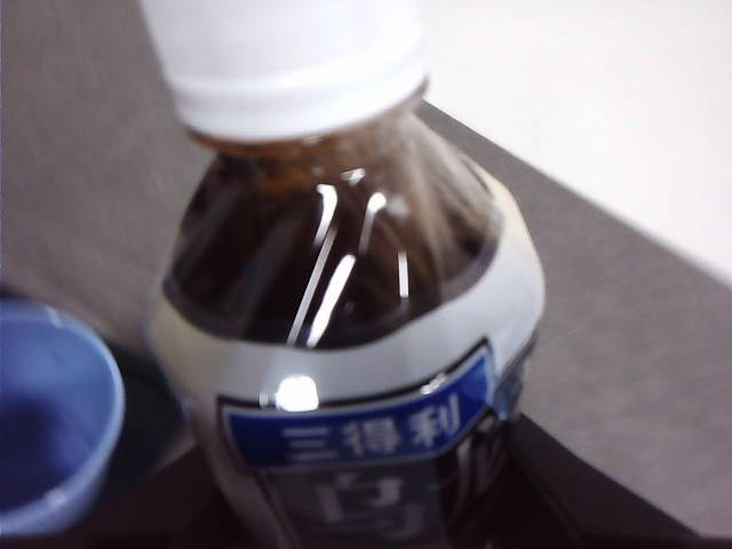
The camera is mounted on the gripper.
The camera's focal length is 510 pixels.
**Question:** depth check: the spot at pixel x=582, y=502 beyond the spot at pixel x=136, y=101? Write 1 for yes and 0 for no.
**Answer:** 0

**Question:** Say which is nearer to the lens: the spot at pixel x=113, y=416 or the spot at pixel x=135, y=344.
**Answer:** spot at pixel x=113, y=416

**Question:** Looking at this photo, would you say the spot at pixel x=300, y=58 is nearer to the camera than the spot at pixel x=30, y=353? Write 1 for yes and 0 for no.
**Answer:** 1

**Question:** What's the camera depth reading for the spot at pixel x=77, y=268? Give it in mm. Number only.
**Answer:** 350

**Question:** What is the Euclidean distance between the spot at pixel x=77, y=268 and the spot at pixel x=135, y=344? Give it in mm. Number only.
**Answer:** 67

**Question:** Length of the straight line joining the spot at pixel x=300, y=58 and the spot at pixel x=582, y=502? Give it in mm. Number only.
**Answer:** 69

